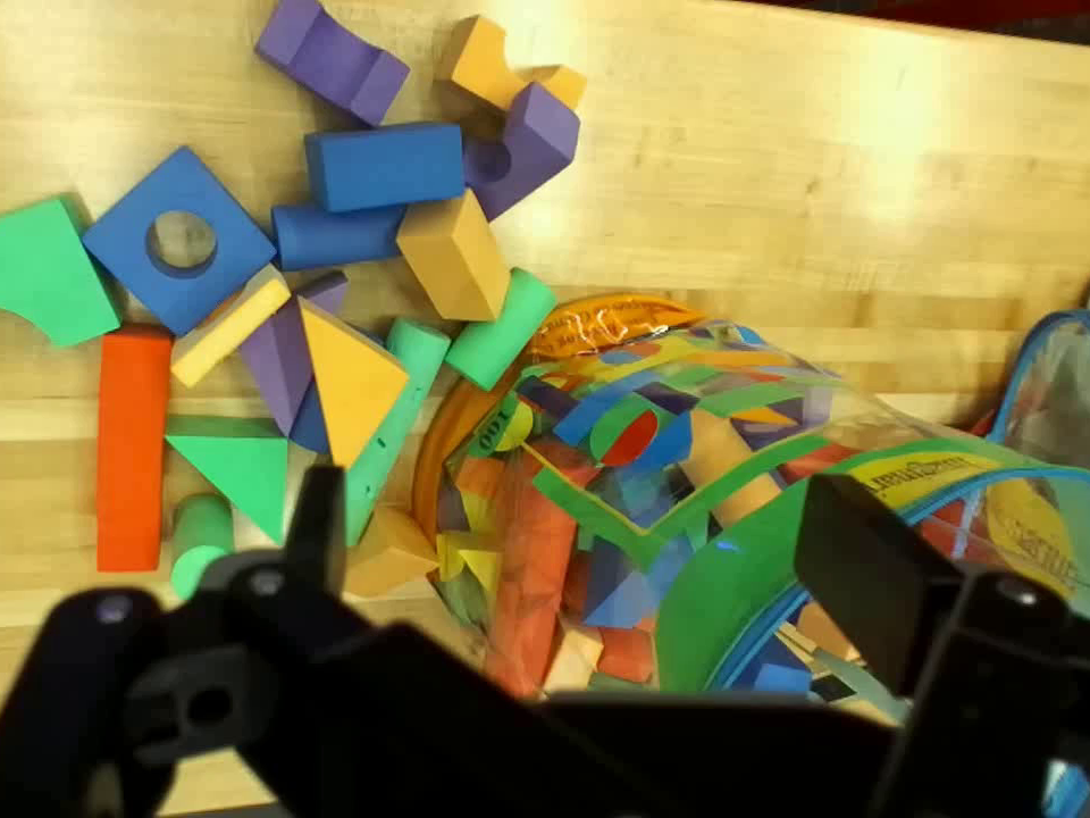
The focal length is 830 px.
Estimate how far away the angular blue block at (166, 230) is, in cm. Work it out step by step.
True size ≈ 7.5 cm
Edge pixels: (131, 191), (226, 298)
Size in pixels = √((226 − 131)² + (298 − 191)²) = 143 px
Distance from the camera = focal length × true size / size in pixels = 830 × 7.5 / 143 = 43.5 cm
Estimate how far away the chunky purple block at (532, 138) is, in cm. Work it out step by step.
True size ≈ 6.7 cm
Edge pixels: (475, 191), (568, 107)
Size in pixels = √((568 − 475)² + (191 − 107)²) = 125 px
Distance from the camera = focal length × true size / size in pixels = 830 × 6.7 / 125 = 44.5 cm
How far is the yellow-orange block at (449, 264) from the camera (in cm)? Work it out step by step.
True size ≈ 4.9 cm
Edge pixels: (418, 279), (495, 243)
Size in pixels = √((495 − 418)² + (279 − 243)²) = 85 px
Distance from the camera = focal length × true size / size in pixels = 830 × 4.9 / 85 = 47.8 cm
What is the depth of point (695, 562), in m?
0.336
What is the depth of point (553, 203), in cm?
54.2
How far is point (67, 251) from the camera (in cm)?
44.3
